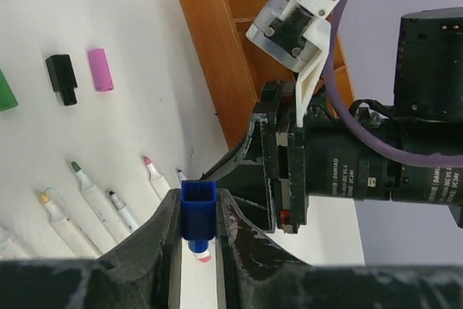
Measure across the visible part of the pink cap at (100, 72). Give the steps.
Actual span ≈ 3.2 cm
Endpoints: (94, 48), (105, 91)
Span in pixels = sqrt((105 - 94)^2 + (91 - 48)^2) = 44 px
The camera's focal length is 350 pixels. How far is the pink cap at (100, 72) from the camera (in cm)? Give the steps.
Depth = focal length * actual span / span in pixels = 350 * 3.2 / 44 = 25.5 cm
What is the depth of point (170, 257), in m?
0.080
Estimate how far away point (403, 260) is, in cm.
62.2
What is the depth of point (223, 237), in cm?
9.2
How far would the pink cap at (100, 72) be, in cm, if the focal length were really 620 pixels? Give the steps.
Depth = focal length * actual span / span in pixels = 620 * 3.2 / 44 = 45.1 cm
